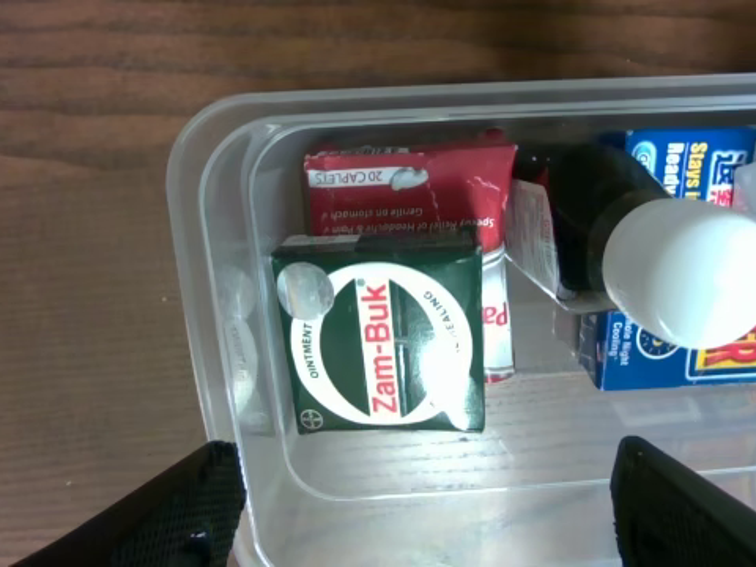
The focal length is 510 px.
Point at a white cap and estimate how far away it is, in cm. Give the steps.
Location: (692, 266)
Edges: (667, 340), (712, 206)
Span in the image = √((712 - 667)² + (340 - 206)²) = 141 px
Actual span ≈ 2.9 cm
Distance = focal length × actual span / span in the image = 510 × 2.9 / 141 = 10.5 cm
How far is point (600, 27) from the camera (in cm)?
19.4
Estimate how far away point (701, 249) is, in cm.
10.1
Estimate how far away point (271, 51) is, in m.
0.190
